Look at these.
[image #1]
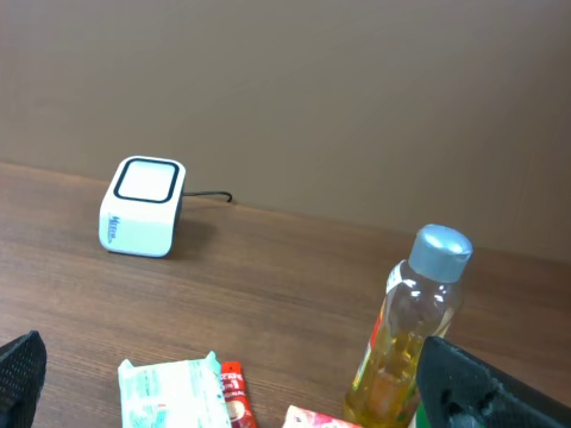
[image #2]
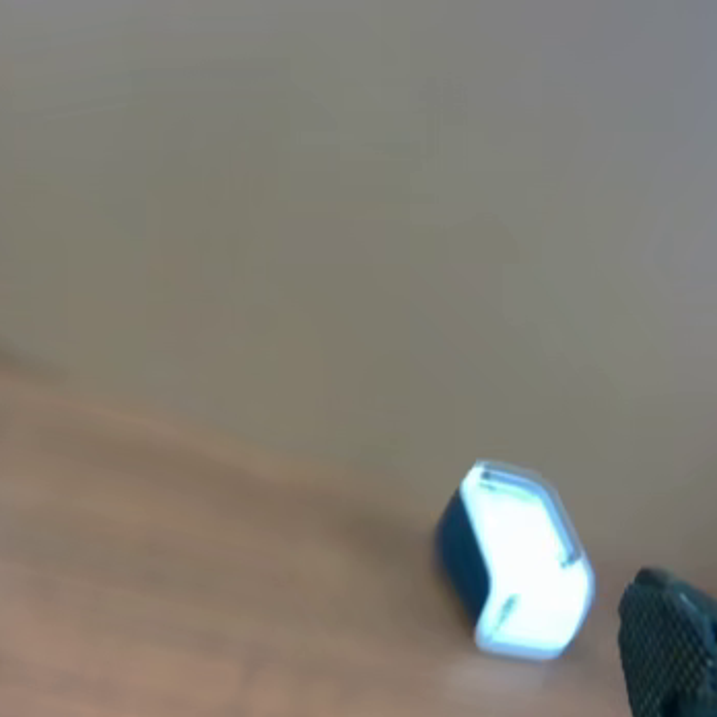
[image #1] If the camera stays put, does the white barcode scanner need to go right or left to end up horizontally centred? Right.
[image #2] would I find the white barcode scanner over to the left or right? Right.
